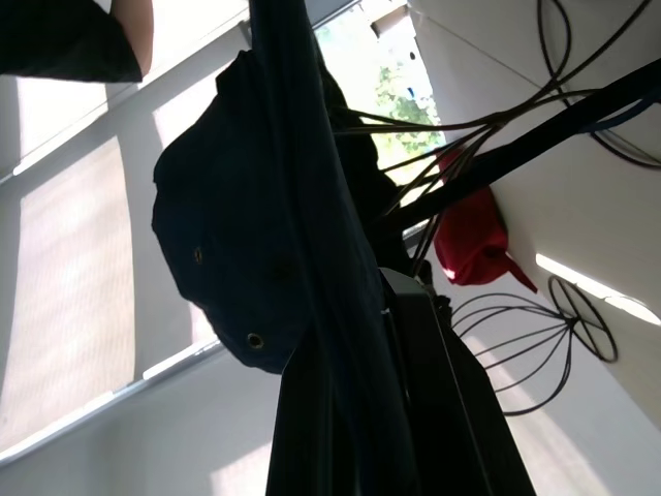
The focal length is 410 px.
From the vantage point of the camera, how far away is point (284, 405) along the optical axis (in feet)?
0.22

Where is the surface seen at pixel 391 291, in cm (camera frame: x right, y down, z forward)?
(1.3, 0.9, 8.7)

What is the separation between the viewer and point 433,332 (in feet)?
0.25

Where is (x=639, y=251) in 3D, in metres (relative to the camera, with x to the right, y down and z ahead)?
(0.241, 0.002, 0.313)

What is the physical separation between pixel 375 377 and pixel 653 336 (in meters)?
0.45

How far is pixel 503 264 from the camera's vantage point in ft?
2.37

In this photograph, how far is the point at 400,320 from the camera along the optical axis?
0.260ft

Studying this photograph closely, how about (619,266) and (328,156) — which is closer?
(328,156)

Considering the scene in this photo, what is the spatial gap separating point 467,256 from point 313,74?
68.6 centimetres

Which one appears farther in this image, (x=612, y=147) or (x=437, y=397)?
(x=612, y=147)

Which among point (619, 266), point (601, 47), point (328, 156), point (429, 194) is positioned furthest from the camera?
point (619, 266)

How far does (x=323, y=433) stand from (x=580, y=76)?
0.30 meters

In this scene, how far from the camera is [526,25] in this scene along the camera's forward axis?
0.30m

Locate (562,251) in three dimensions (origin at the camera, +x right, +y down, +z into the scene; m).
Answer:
(0.285, 0.002, 0.497)

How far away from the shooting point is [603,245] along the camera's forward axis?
37.4 cm

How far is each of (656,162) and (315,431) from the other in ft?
0.91

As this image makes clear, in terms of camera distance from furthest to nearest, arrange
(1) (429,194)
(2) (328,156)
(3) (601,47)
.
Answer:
(3) (601,47) → (1) (429,194) → (2) (328,156)

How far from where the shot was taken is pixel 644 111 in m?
0.22

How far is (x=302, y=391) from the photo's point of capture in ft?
0.23

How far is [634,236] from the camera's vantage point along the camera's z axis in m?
0.31

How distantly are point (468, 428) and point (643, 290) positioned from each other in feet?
1.25

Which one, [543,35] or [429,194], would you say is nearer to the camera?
[429,194]
